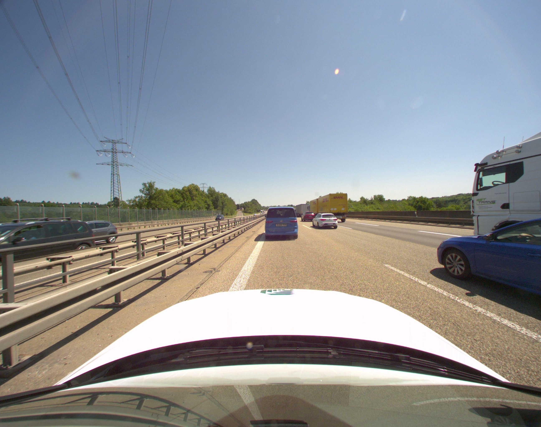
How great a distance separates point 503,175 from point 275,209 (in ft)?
28.1

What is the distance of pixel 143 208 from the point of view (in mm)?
76373

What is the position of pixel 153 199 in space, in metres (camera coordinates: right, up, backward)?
(-45.59, 4.65, -76.38)

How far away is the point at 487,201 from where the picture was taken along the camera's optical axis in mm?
6968

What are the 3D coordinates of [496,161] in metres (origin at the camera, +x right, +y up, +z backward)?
(7.29, 1.65, -6.66)

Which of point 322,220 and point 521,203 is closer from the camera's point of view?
point 521,203

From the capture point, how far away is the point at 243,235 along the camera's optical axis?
1290 centimetres

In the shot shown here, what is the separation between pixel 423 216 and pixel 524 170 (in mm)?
19648

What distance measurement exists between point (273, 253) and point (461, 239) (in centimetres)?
520

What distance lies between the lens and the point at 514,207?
20.1 feet

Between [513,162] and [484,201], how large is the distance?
1.46 metres

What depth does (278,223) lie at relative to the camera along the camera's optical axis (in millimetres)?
10965

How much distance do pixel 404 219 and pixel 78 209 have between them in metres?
40.1

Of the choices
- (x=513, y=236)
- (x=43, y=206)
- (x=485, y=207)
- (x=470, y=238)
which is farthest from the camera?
(x=43, y=206)

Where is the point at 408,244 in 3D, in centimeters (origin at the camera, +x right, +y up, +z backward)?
(606, -143, -912)

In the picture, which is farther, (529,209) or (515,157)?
(515,157)

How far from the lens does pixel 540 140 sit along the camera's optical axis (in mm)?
5569

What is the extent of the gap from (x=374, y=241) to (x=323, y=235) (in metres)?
3.35

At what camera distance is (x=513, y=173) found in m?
6.09

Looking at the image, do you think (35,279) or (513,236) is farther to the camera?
(35,279)

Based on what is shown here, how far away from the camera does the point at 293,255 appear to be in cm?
703

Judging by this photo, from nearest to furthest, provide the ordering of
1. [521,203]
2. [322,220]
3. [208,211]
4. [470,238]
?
[470,238] < [521,203] < [322,220] < [208,211]

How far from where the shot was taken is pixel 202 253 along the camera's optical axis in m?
7.26
